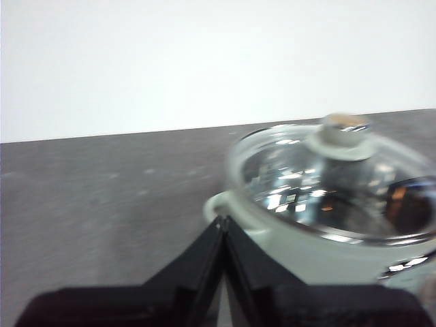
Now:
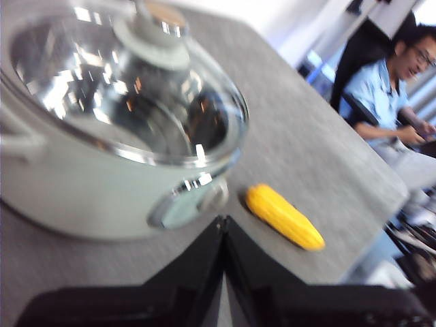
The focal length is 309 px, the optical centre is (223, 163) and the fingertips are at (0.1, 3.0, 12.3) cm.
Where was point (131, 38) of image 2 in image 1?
[320, 146]
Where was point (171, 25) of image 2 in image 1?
[356, 126]
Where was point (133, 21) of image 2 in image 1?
[321, 133]
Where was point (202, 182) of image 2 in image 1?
[414, 263]
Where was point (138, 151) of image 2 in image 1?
[342, 232]
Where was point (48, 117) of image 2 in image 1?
[269, 214]
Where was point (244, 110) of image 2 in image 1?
out of view
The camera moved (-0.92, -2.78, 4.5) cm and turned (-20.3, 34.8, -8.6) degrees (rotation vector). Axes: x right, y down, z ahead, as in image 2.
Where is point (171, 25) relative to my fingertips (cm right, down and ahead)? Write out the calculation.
Match in image 1: (356, 126)
Lens distortion: small
Without the rotation = (356, 126) rotated by (20.3, -34.8, 8.6) degrees = (175, 17)
Parallax in y = 17 - 25 = -8 px, too small to triangulate
Estimated depth ≈ 24.6 cm
Right of the camera = (x - centre x) * depth / focal length = (171 - 223) * 24.6 / 309 = -4.1 cm
Down from the camera = (y - centre y) * depth / focal length = (25 - 163) * 24.6 / 309 = -11.0 cm
From the fingertips = (right, down, depth) - fingertips = (-4.1, -11.0, 24.6) - (0.1, 3.0, 12.3) = (-4.2, -14.0, 12.3) cm
Between the fingers? no
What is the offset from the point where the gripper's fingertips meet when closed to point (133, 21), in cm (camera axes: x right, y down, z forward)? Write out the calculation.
Match in image 1: (321, 133)
Lens distortion: small
Without the rotation = (321, 133) rotated by (20.3, -34.8, 8.6) degrees = (139, 13)
Parallax in y = 13 - 21 = -8 px, too small to triangulate
Estimated depth ≈ 24.8 cm
Right of the camera = (x - centre x) * depth / focal length = (133 - 223) * 24.8 / 309 = -7.2 cm
Down from the camera = (y - centre y) * depth / focal length = (21 - 163) * 24.8 / 309 = -11.4 cm
From the fingertips = (right, down, depth) - fingertips = (-7.2, -11.4, 24.8) - (0.1, 3.0, 12.3) = (-7.3, -14.4, 12.5) cm
Between the fingers? no
